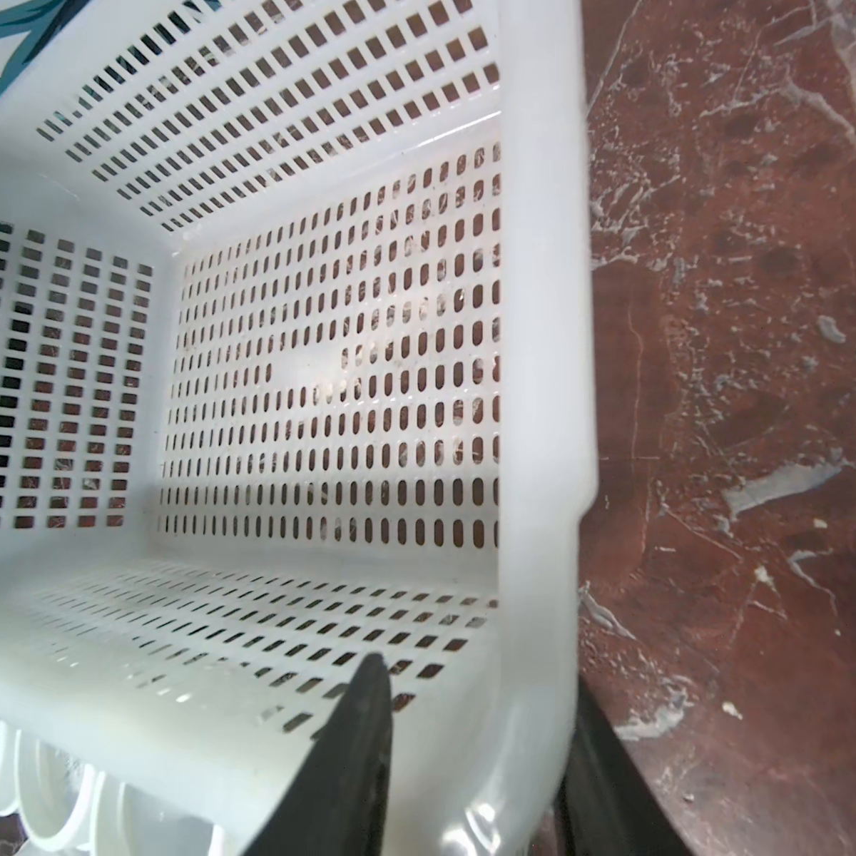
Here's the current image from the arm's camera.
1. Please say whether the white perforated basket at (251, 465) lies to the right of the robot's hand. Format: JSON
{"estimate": false}
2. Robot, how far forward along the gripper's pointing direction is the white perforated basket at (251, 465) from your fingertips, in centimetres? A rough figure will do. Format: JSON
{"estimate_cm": 16}
